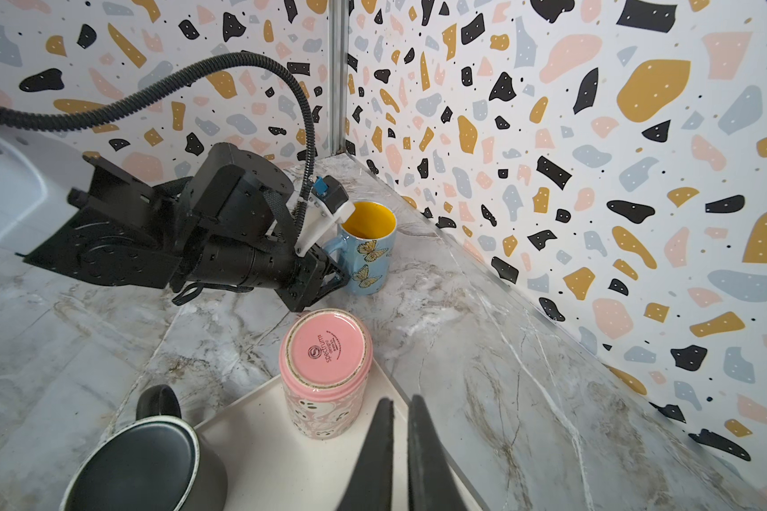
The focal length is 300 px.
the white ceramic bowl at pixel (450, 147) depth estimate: Not in frame.
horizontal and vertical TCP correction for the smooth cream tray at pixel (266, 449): Left 139 millimetres, then down 239 millimetres.
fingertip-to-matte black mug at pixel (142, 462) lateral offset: Left 190 millimetres.
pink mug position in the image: (324, 369)
